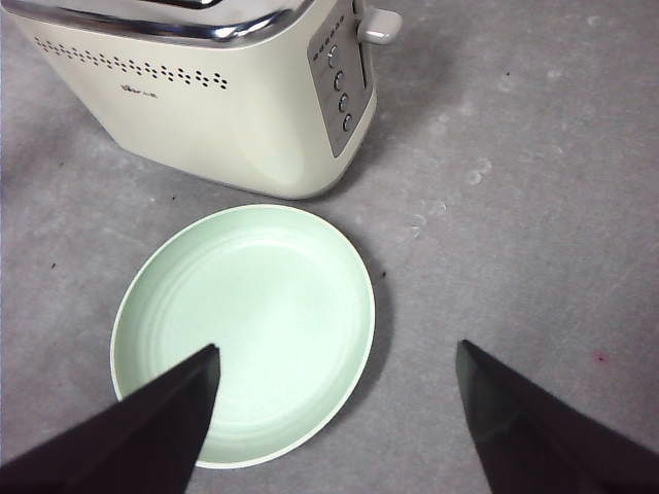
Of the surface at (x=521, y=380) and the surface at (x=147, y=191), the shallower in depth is the surface at (x=521, y=380).
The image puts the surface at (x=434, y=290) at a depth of 35.6 centimetres.
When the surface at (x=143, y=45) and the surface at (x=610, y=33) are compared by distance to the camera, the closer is the surface at (x=143, y=45).
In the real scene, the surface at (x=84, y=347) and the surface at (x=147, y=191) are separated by 15.3 centimetres, point to point.
